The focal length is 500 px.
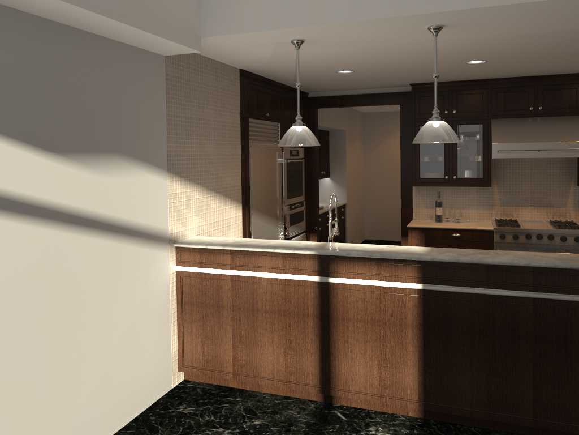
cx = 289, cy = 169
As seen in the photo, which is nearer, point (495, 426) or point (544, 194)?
point (495, 426)

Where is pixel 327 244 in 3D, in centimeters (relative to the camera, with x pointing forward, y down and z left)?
(359, 54, -27)

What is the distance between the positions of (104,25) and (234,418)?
2.61 metres

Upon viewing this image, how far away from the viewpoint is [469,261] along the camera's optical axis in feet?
10.0

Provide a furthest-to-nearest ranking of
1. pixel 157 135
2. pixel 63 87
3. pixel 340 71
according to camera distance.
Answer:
pixel 340 71 > pixel 157 135 > pixel 63 87

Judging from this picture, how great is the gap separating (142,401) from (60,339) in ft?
3.22

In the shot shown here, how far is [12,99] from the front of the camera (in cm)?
247

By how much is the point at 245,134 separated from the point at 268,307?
1.96 metres

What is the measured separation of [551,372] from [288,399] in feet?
5.68

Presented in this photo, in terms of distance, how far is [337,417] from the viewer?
331 centimetres

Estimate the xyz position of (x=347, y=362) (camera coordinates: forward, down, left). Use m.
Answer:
(3.38, 1.30, -0.39)

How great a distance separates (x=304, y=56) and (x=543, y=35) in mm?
1852

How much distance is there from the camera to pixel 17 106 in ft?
8.18

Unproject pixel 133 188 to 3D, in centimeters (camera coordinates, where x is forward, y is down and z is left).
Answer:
(335, 12, 104)

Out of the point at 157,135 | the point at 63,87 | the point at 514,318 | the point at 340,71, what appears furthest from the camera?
the point at 340,71

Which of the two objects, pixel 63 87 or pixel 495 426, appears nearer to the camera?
pixel 63 87

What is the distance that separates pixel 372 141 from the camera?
33.2ft

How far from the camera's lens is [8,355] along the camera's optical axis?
2.44 metres

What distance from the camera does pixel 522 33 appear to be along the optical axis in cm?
359

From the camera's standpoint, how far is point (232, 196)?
15.5 ft

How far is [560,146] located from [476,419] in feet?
10.7

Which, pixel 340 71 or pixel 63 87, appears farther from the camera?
pixel 340 71

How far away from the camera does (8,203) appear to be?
244 cm
